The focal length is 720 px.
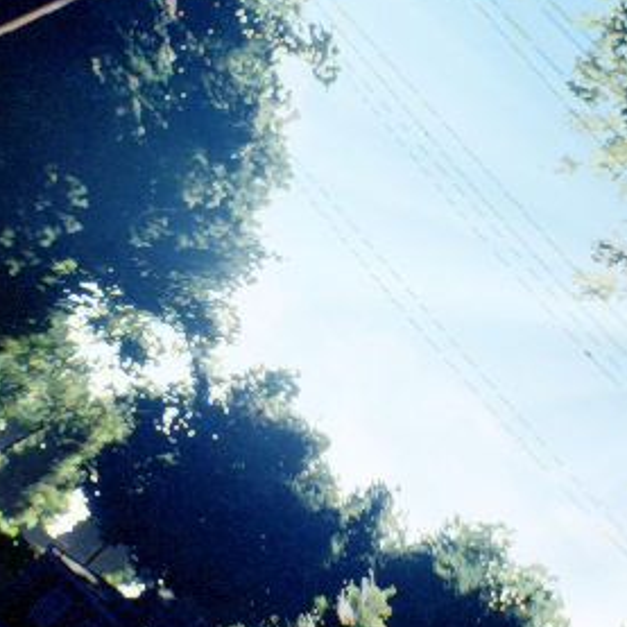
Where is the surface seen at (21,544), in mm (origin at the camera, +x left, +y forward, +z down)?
(21356, 57347, 17063)

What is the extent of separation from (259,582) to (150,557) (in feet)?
27.1

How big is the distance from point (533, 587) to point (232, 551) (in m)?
23.2

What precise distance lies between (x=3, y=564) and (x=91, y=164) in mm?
35220

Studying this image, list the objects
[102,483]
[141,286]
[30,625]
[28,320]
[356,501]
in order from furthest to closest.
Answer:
[102,483]
[356,501]
[141,286]
[28,320]
[30,625]

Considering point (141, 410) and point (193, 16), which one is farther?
point (141, 410)

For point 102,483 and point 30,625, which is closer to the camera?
point 30,625

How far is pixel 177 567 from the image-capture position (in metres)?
57.5

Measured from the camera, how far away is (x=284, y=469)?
5616cm

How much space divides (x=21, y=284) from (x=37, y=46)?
1333 cm

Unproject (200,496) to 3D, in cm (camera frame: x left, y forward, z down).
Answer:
(840, 5774, 1403)

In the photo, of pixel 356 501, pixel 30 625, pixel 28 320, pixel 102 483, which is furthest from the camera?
pixel 102 483

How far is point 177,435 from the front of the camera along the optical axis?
58789 mm

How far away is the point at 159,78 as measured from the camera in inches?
1312

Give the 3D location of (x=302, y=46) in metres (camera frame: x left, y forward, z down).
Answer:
(0.47, 41.47, -15.43)

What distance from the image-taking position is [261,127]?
44.3m

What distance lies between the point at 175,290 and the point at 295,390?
44.9 ft

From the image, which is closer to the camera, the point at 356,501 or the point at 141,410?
the point at 356,501

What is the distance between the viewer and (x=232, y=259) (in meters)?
50.9

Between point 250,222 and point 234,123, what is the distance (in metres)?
6.99

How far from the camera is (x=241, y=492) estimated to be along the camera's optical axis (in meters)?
61.0

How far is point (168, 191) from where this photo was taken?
46.8 meters

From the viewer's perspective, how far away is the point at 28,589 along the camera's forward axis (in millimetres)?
34558
